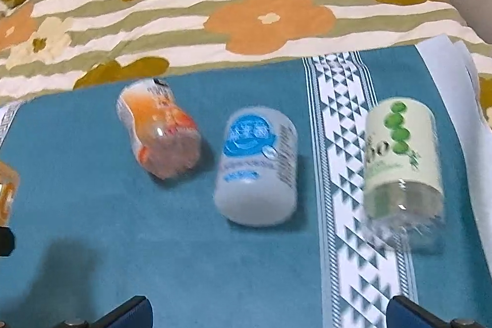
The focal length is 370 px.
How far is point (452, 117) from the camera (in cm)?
32.5
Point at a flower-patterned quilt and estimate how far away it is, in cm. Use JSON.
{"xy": [248, 2], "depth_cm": 79.4}
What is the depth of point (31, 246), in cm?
30.6
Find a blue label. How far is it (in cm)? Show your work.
Location: (251, 133)
Edges: (228, 135), (275, 135)
Size in pixels = 275 - 228 = 47 px
Real size ≈ 3.5 cm
Distance = focal length · real size / size in pixels = 370 · 3.5 / 47 = 27.6 cm
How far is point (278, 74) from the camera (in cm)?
38.3
